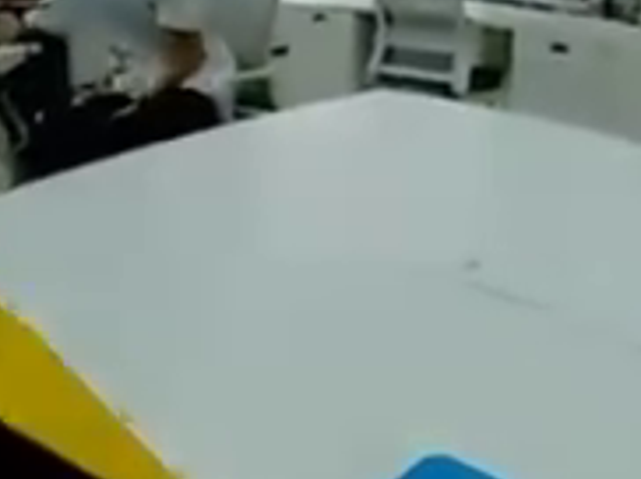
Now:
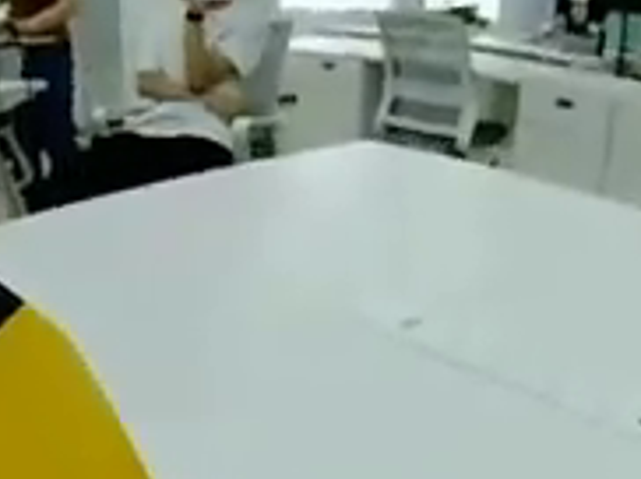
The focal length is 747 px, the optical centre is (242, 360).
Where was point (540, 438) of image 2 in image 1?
[614, 370]
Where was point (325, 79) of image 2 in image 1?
[316, 30]
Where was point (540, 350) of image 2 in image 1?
[596, 287]
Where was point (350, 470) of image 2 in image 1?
[445, 407]
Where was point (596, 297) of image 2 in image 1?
[637, 235]
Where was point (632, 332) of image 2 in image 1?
out of view
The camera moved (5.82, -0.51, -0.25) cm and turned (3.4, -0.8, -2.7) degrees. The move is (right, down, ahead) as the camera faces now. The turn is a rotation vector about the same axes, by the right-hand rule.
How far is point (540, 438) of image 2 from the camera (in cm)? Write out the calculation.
Same point in image 1: (614, 370)
Lens distortion: too large to triangulate
Depth ≈ 43.2 cm
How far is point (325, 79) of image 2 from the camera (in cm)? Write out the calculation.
Same point in image 1: (316, 30)
Lens distortion: too large to triangulate
Depth ≈ 301.9 cm
